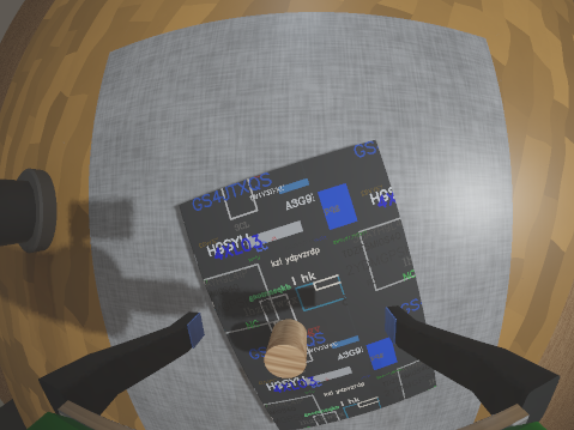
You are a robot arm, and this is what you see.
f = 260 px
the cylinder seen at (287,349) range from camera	13 centimeters.
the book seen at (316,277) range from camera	16 centimeters.
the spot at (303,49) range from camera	17 centimeters.
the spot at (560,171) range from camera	15 centimeters.
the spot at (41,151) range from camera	20 centimeters.
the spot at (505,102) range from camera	16 centimeters.
